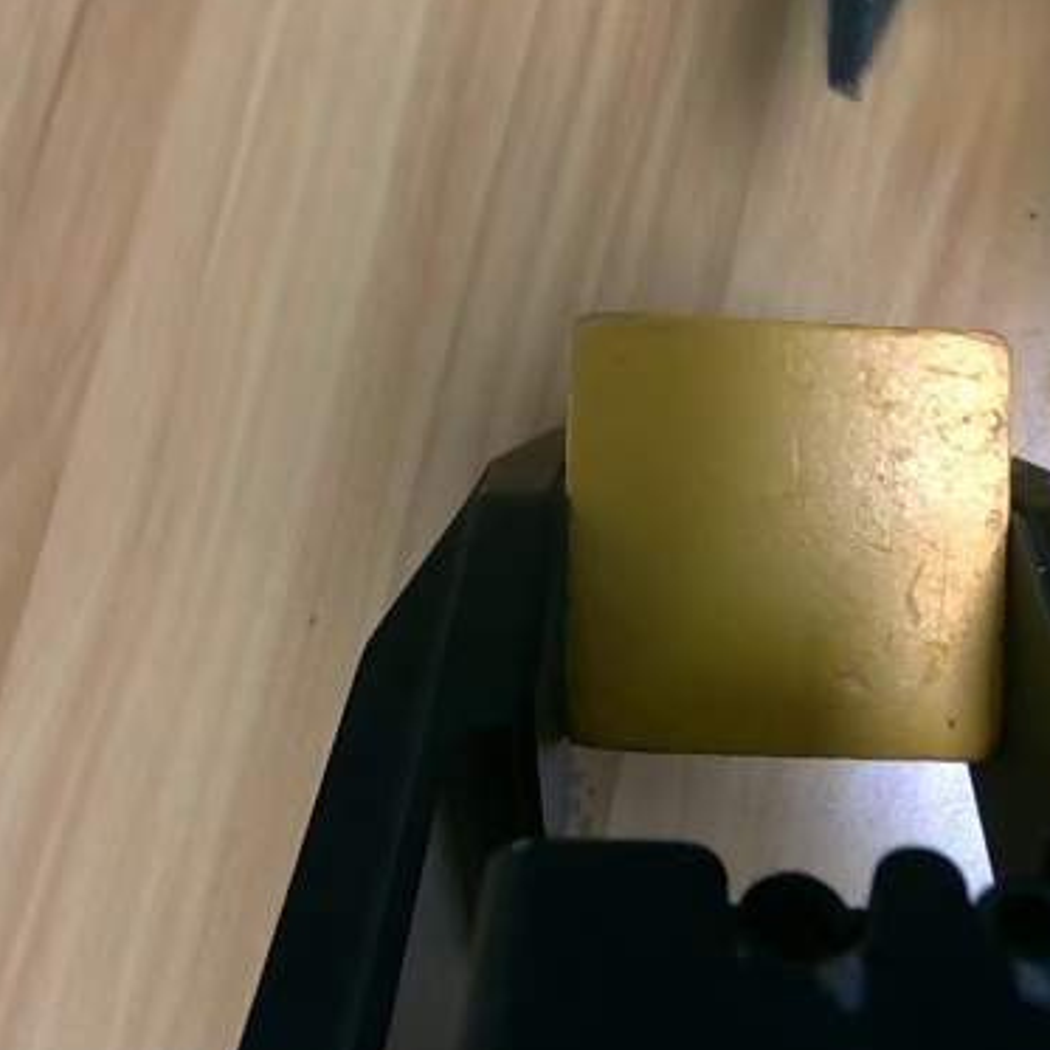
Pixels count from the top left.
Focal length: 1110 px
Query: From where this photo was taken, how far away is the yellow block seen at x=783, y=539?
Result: Approximately 9.9 centimetres
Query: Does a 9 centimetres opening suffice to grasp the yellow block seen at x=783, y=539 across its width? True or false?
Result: True
